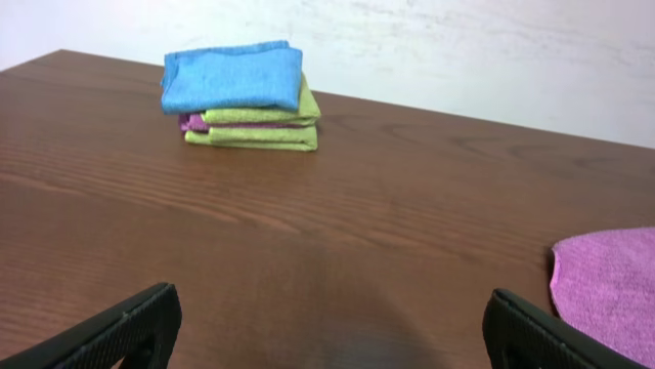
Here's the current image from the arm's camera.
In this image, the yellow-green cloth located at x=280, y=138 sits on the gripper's left.
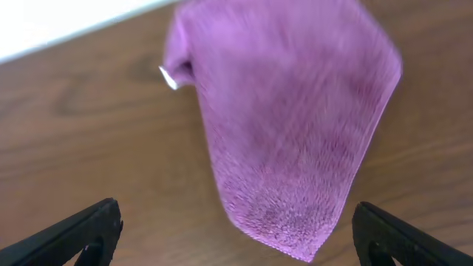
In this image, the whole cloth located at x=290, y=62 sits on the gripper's right.
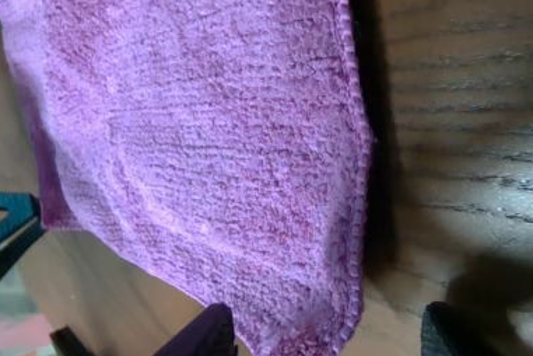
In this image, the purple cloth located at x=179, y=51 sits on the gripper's left.
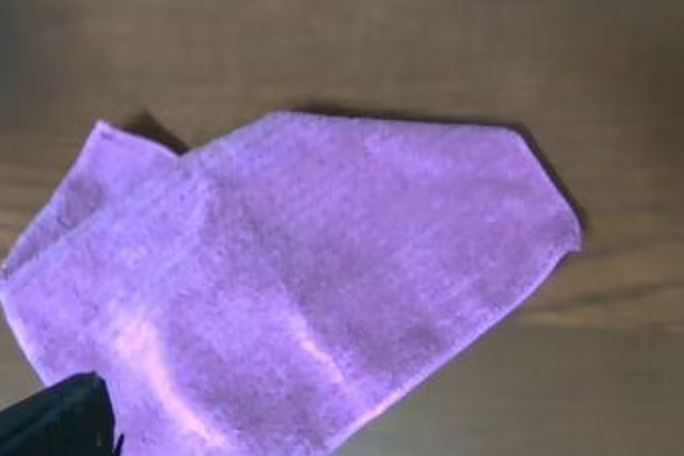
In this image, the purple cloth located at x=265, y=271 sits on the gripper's left.
